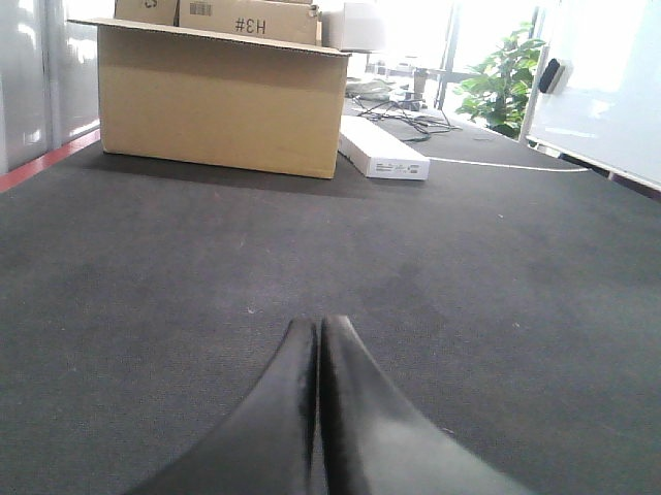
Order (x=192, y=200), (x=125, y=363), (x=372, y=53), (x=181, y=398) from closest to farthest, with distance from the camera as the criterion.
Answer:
1. (x=181, y=398)
2. (x=125, y=363)
3. (x=192, y=200)
4. (x=372, y=53)

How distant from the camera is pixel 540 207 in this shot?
1.00 metres

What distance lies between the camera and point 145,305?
0.48 meters

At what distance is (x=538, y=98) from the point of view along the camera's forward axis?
1.76 m

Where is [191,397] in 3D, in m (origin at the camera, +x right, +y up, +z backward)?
(-0.092, -0.126, -0.373)

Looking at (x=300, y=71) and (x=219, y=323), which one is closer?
(x=219, y=323)

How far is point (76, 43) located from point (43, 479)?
41.03 inches

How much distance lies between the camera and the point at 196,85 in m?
0.93

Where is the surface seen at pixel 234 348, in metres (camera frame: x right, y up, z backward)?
(-0.071, -0.106, -0.437)

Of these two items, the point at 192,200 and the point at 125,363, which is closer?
the point at 125,363

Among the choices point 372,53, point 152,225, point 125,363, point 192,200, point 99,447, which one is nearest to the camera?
point 99,447

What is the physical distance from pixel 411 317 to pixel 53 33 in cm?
90.8

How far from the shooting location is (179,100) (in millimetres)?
944

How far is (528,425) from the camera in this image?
0.39 metres

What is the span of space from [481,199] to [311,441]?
1.00m

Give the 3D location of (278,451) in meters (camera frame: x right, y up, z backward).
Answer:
(-0.005, -0.029, -0.066)

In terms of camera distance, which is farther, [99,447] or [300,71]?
[300,71]

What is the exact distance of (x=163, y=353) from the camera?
1.375 ft

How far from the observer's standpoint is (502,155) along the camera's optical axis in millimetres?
1527

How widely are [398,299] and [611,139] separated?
1133 millimetres

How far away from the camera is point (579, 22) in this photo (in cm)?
157.6

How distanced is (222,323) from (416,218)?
0.46 m

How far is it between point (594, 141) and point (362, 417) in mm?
1606
